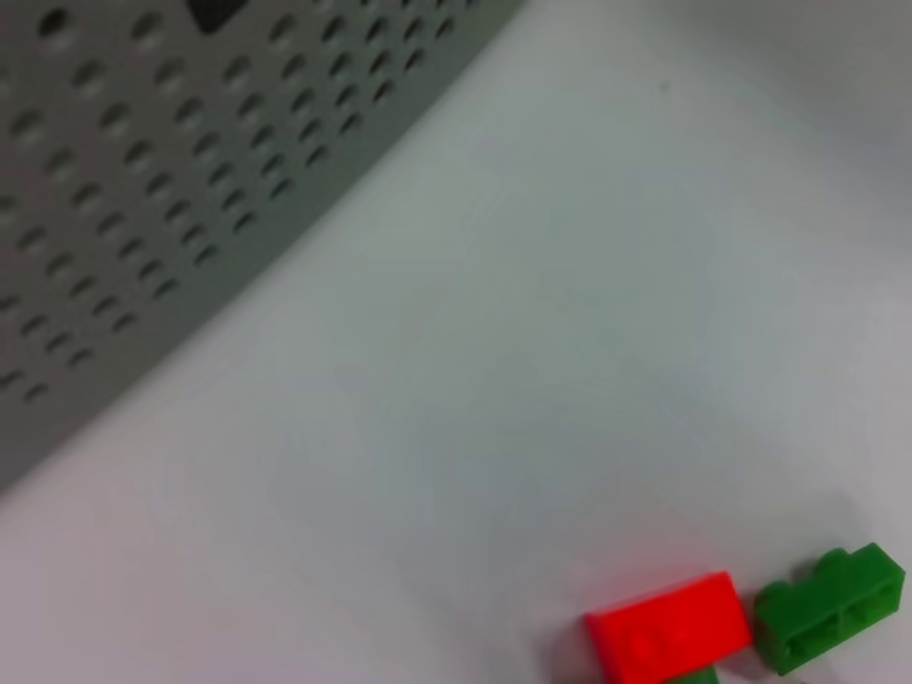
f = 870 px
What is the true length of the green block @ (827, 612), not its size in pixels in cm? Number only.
3.4

